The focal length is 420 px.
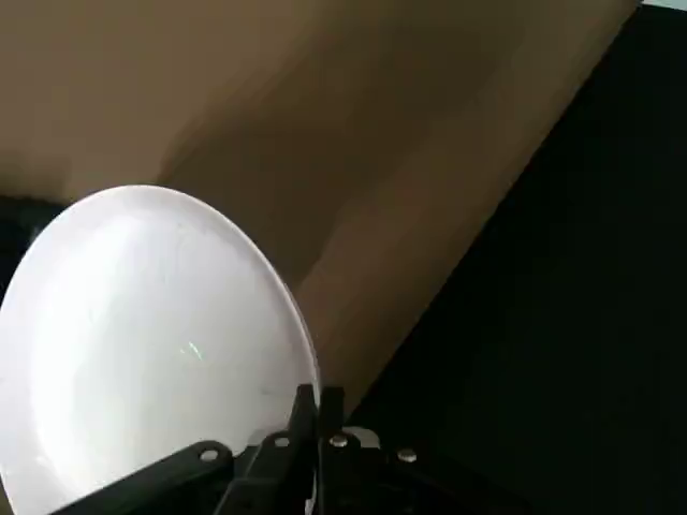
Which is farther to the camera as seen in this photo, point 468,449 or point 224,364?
point 468,449

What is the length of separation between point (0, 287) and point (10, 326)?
0.387 ft

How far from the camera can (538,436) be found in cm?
54.9

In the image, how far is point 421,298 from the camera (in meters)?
0.660

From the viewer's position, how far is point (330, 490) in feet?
0.268

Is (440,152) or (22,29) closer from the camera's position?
(22,29)

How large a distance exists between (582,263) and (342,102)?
0.377 m

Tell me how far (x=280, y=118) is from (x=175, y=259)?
0.212 m

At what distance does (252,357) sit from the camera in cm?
16.4

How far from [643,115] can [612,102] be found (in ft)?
0.137

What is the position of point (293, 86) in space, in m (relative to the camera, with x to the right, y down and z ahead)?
(-0.042, -0.141, 0.337)

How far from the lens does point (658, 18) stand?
0.503m

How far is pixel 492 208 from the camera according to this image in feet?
2.023

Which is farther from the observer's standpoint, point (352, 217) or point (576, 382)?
point (576, 382)

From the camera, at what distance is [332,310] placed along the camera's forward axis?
0.548 m

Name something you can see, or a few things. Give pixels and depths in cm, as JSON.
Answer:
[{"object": "white plate", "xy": [150, 342], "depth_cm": 18.2}]

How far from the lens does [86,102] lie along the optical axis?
10.48 inches

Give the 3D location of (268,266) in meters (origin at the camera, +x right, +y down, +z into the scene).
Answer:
(-0.028, 0.003, 0.153)
